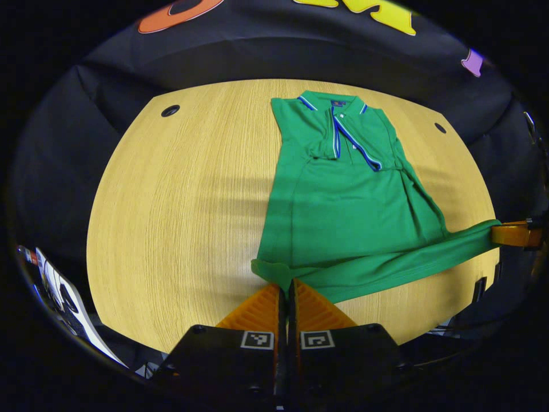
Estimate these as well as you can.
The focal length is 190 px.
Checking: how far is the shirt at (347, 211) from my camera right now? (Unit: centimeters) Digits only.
25.2
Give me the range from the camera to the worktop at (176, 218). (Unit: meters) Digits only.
0.261
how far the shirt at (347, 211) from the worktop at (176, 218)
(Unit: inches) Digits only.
10.3
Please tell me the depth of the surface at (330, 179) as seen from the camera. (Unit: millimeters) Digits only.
270
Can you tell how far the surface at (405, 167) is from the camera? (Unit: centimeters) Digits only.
27.6
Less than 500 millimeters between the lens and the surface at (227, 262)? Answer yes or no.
Yes.
